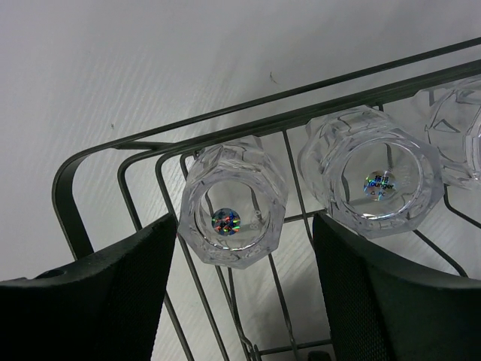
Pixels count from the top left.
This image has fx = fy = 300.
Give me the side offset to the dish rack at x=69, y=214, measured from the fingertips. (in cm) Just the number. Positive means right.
-6.8

